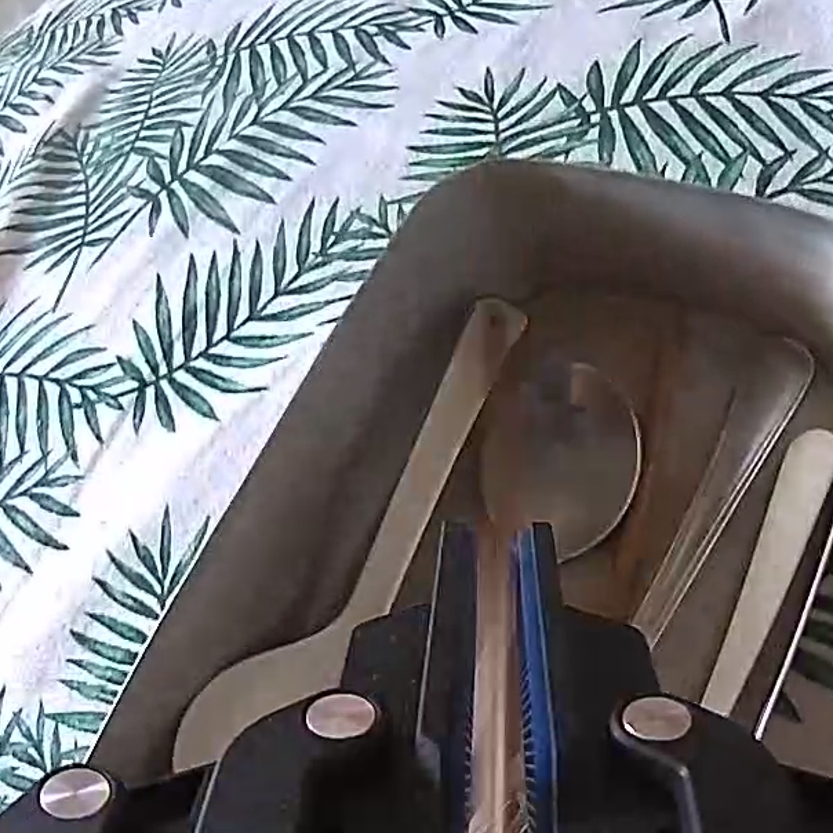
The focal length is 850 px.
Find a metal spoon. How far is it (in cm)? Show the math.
Location: (563, 447)
Opposite edges: (490, 415), (634, 494)
Size in the image = √((634 − 490)² + (494 − 415)²) = 164 px
True size ≈ 4.3 cm
Depth = focal length × true size ÷ size in the image = 850 × 4.3 ÷ 164 = 22.3 cm
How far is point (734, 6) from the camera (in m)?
0.33
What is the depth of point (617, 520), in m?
0.21
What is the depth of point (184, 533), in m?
0.24
